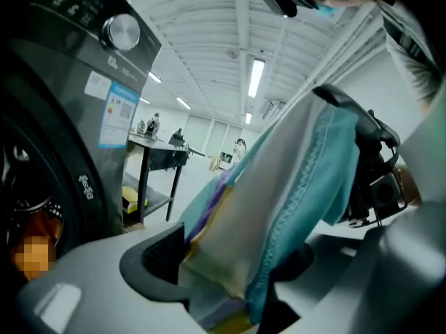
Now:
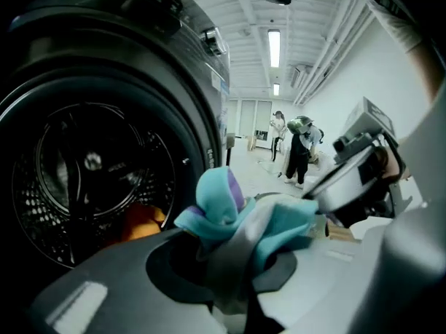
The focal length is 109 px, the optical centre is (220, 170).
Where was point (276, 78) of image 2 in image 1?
[250, 107]
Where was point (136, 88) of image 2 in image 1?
moved
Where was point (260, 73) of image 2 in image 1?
[237, 99]
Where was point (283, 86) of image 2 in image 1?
[255, 117]
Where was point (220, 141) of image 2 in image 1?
[94, 169]
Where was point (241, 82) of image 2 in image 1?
[218, 104]
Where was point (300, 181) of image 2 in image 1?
hidden
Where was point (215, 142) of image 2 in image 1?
[87, 170]
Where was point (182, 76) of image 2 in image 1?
moved
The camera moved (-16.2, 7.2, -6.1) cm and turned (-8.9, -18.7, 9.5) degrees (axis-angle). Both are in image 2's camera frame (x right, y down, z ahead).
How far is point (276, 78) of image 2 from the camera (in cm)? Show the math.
In image 1: (250, 107)
Lens distortion: too large to triangulate
Depth by eye: about 273.0 cm
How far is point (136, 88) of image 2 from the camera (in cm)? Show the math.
In image 1: it moved, so can't triangulate
Depth by eye: about 8.3 cm
